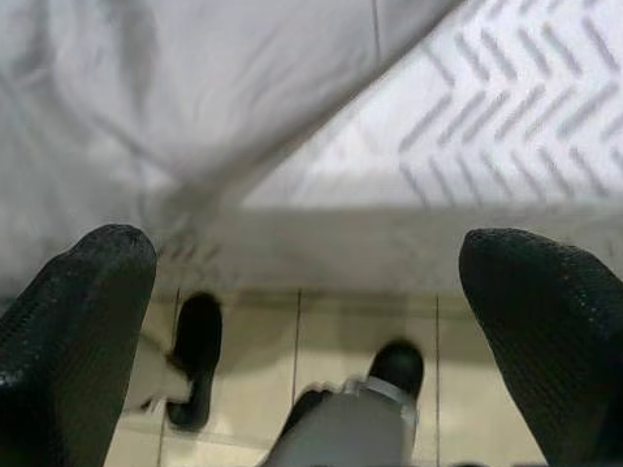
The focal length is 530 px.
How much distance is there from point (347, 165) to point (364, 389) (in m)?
0.170

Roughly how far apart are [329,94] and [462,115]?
0.073 m

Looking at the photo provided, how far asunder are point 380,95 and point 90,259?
0.244 metres

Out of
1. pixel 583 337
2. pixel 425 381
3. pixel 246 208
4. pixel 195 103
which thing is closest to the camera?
pixel 583 337

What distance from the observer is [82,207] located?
0.292 metres

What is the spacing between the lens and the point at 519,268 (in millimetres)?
87

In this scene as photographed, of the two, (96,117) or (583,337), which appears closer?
(583,337)

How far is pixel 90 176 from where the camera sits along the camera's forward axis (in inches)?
11.20

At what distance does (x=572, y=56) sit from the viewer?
0.282 meters

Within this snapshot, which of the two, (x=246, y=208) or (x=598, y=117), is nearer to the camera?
(x=598, y=117)

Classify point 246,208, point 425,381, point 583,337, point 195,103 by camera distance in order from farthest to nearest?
point 425,381, point 246,208, point 195,103, point 583,337

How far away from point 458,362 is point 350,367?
133mm

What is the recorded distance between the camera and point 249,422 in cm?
70.4

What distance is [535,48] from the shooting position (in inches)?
11.27

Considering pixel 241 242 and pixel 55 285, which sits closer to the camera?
pixel 55 285

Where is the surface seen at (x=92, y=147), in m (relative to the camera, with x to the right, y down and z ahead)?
(-0.120, -0.047, 0.280)

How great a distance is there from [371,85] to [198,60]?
0.098 metres

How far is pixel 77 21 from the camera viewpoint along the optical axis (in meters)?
0.282

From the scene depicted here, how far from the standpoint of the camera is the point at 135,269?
92 millimetres

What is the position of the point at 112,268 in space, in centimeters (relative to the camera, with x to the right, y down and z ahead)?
(-3.1, 0.5, 8.0)

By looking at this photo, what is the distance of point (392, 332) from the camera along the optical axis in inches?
27.20

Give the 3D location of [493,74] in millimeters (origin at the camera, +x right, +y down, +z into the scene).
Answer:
(98, -86, 289)

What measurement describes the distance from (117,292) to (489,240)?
0.066m
